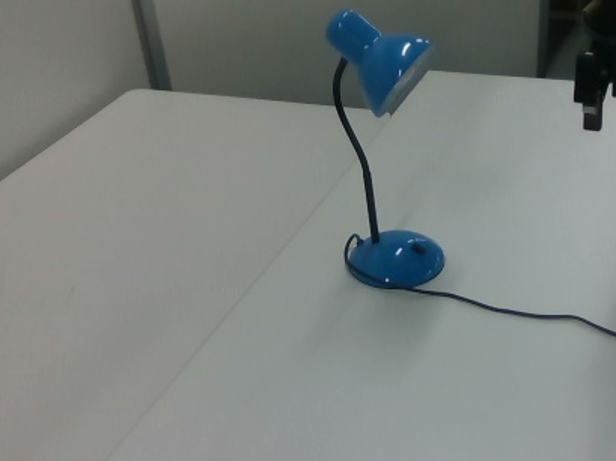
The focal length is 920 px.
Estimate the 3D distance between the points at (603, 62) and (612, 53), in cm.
1.7
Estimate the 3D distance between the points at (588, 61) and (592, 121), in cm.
8.1
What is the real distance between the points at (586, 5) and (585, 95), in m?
0.100
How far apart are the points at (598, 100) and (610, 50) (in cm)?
5.7
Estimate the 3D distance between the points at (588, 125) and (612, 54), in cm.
8.5
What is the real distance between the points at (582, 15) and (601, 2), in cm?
2.8
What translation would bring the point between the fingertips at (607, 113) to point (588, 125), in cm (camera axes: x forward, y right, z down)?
-4.0, -3.4, 2.3
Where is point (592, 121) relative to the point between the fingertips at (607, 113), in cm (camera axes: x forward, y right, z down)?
-4.7, -3.0, 2.0
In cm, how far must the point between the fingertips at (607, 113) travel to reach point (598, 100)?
7.3
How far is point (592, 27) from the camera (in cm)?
104.6
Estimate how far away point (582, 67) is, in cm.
104.6
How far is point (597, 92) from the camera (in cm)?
105.6
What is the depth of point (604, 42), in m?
1.048
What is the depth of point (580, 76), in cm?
105.2
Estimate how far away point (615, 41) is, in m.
1.065
